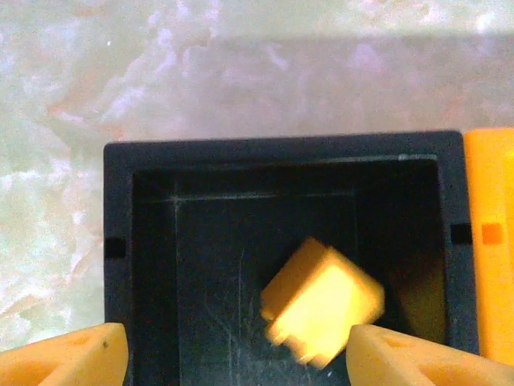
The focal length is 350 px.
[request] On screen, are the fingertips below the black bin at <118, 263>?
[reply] Yes
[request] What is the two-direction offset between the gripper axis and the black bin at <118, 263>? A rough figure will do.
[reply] 4 cm to the left / 0 cm up
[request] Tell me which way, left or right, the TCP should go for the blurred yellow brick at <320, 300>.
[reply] Right
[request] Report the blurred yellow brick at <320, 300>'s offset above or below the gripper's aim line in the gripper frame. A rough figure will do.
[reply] 3 cm down
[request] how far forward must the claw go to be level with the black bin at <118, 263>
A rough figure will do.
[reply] 2 cm
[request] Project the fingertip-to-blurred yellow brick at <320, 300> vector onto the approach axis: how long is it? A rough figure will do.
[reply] 4 cm
